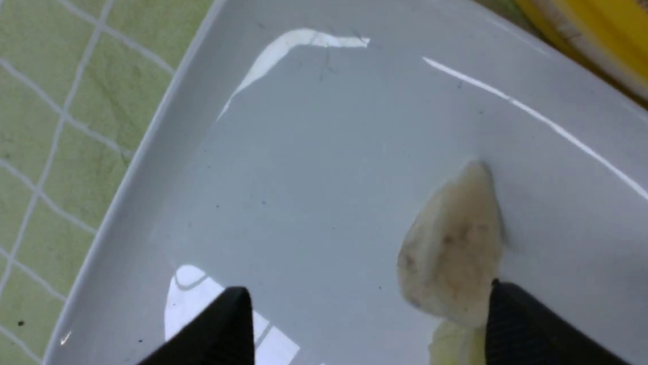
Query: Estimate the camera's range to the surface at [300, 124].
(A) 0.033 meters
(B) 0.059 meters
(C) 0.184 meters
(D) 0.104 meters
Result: C
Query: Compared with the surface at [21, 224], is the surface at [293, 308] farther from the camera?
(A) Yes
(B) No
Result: B
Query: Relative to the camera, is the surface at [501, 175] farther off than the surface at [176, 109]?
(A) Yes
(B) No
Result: B
